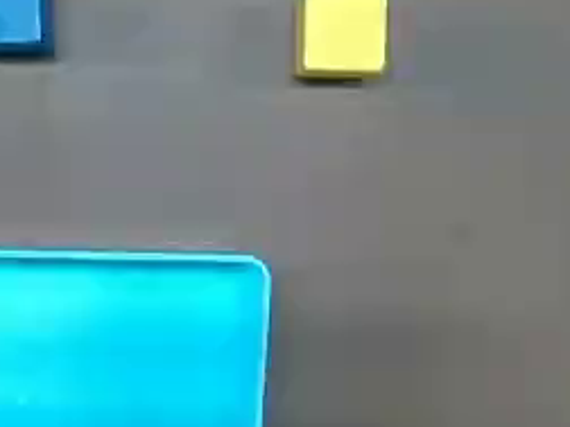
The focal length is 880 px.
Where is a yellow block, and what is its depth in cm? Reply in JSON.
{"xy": [340, 19], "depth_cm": 52.6}
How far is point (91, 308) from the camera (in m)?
0.603
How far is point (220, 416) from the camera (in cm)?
61.5
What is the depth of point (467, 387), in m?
0.612
